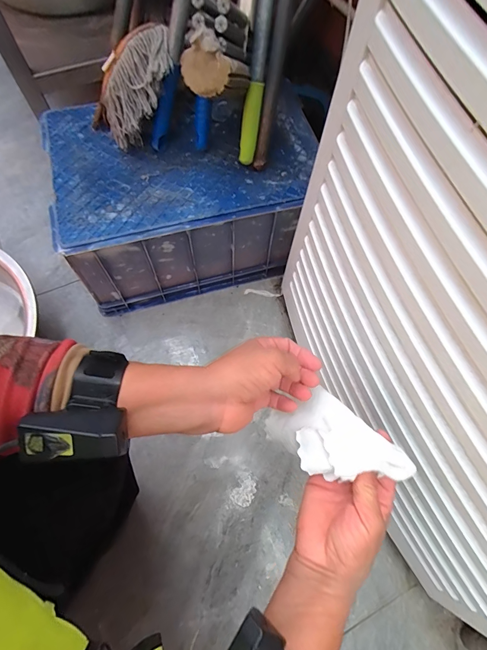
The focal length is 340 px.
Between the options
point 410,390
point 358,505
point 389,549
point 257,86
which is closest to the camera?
point 358,505

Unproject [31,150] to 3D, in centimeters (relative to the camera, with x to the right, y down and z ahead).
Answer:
(-58.7, -48.3, 93.2)

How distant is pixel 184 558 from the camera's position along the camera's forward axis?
573 mm

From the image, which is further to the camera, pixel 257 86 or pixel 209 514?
pixel 209 514

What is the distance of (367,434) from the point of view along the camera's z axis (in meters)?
0.319

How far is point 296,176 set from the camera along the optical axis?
2.017 feet

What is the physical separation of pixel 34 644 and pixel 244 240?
59.8 centimetres

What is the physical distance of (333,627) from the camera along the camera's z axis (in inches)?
10.74

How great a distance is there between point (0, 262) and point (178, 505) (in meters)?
0.547

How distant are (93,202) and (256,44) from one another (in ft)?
1.156

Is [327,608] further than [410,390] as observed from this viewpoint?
No

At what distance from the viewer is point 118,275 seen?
0.639 m

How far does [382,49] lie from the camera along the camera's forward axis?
263 mm

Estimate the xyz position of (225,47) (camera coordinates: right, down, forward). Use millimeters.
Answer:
(-22, -334, 406)

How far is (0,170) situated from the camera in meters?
0.853

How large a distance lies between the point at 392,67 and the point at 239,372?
0.262 meters

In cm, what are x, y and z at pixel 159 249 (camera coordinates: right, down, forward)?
(-15.1, -13.6, 61.0)

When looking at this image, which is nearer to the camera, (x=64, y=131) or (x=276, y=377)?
(x=276, y=377)

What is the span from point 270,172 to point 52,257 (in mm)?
543

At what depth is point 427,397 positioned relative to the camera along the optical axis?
0.319 metres

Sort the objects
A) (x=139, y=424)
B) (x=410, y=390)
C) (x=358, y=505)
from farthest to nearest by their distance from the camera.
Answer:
(x=410, y=390) > (x=358, y=505) > (x=139, y=424)

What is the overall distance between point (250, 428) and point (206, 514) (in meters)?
0.168

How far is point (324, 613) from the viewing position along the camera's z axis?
27.7 centimetres
